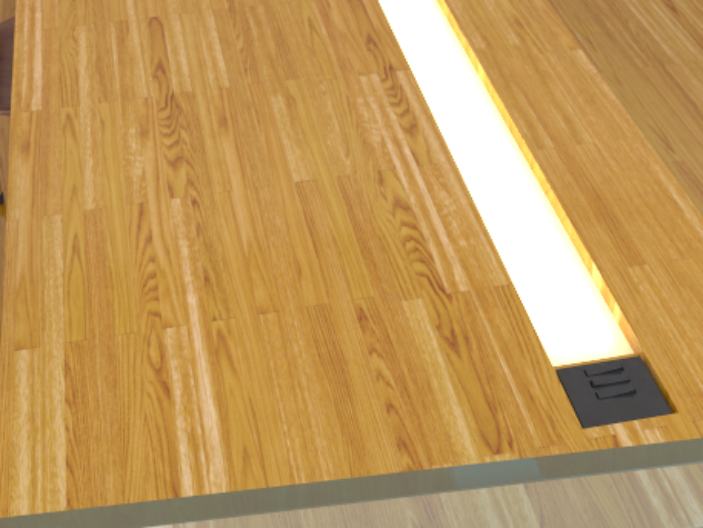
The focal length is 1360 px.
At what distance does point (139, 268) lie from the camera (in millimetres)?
1464

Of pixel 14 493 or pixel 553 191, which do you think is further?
pixel 553 191

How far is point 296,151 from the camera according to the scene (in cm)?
165

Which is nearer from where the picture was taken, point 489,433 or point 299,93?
point 489,433

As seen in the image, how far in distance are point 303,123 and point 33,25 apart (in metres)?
0.51

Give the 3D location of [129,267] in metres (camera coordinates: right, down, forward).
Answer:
(-0.24, 0.00, 1.47)

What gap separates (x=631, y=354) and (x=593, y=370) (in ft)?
0.18

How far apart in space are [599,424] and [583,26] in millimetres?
1491

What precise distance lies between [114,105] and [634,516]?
101 cm

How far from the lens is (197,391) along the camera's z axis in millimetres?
1295

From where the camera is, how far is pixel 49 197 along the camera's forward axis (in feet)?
5.21

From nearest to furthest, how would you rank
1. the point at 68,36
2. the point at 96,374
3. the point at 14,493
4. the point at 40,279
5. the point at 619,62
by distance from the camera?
the point at 14,493 → the point at 96,374 → the point at 40,279 → the point at 68,36 → the point at 619,62

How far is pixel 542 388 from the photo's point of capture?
127cm

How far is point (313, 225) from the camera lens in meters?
1.52

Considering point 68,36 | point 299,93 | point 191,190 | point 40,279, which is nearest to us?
point 40,279

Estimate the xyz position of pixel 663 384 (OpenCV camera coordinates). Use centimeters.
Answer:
(29, 11, 127)

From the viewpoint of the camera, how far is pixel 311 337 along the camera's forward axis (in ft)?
4.44

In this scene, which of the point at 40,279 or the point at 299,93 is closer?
the point at 40,279

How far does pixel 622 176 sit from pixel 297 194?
1.23 feet

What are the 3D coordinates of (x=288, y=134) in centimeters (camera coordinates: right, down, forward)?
(-8, -16, 168)

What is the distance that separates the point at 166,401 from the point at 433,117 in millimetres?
585

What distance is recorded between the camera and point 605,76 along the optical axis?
7.95 feet

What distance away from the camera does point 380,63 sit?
1.83m
